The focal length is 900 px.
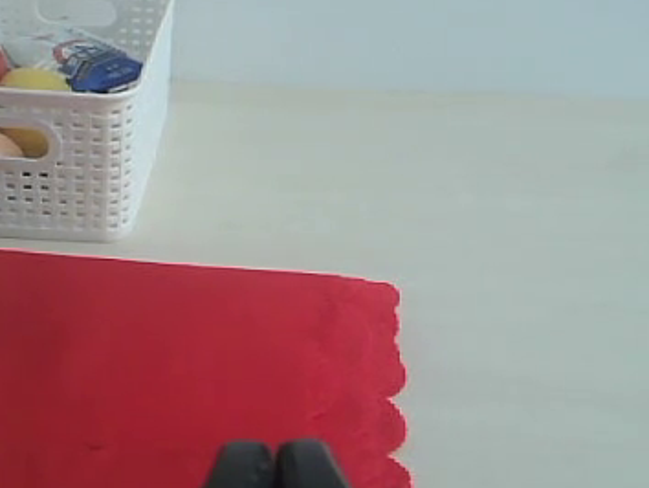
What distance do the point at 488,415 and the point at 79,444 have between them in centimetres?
17.3

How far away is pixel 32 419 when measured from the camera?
35.4 centimetres

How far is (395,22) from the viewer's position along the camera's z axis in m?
0.661

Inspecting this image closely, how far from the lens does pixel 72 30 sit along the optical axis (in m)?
0.611

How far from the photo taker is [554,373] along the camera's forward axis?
42.4cm

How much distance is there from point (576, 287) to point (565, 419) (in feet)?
0.348

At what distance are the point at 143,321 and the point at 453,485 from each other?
6.12 inches

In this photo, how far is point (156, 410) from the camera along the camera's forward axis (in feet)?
1.200

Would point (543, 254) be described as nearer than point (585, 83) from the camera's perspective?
Yes

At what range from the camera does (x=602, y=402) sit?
1.346 feet

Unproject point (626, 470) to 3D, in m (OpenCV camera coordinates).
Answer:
(0.122, 0.092, 0.377)

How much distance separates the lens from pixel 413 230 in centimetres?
52.0

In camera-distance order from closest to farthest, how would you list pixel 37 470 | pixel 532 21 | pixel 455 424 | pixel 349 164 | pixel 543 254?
1. pixel 37 470
2. pixel 455 424
3. pixel 543 254
4. pixel 349 164
5. pixel 532 21

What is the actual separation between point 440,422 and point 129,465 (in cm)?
13.3

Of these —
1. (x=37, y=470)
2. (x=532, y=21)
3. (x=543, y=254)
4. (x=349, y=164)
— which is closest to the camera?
(x=37, y=470)

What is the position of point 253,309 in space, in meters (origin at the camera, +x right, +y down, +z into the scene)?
(-0.034, 0.031, 0.426)

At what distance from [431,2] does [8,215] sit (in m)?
0.343

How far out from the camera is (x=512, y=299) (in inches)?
18.51

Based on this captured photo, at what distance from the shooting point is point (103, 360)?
0.387 meters

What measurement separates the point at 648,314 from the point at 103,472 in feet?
0.937

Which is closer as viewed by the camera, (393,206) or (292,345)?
(292,345)

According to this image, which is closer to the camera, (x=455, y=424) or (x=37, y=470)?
(x=37, y=470)

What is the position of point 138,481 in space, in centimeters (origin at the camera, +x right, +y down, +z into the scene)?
(-7.0, 8.9, 33.4)
